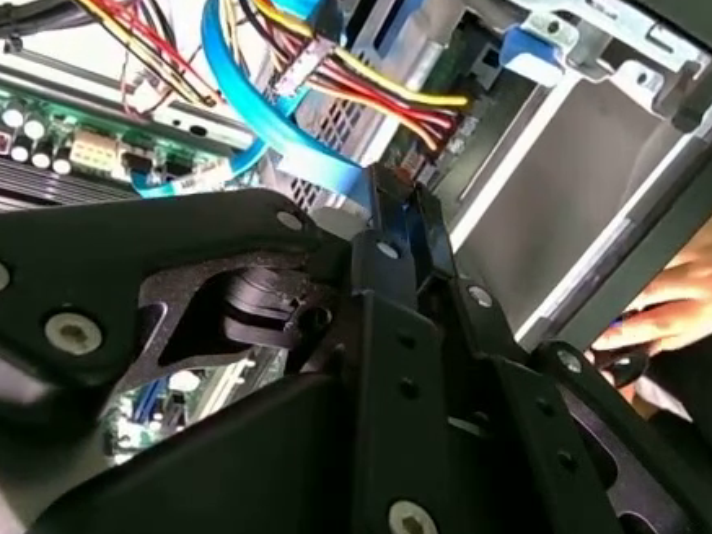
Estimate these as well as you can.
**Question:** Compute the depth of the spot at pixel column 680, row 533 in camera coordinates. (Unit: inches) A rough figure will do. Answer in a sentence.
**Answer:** The estimated depth of the spot at pixel column 680, row 533 from the camera is 4 in.

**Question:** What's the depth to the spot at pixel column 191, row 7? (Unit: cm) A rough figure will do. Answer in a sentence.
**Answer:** The estimated depth of the spot at pixel column 191, row 7 from the camera is 28 cm.

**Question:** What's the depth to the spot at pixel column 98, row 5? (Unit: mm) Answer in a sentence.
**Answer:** The range from the camera to the spot at pixel column 98, row 5 is 210 mm.

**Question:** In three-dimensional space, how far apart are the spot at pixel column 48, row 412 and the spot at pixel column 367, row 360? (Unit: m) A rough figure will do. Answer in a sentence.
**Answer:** The straight-line distance between the spot at pixel column 48, row 412 and the spot at pixel column 367, row 360 is 0.04 m.

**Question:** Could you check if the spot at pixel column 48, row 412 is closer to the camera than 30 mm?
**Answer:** no

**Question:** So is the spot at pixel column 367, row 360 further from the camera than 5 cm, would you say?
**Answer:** yes

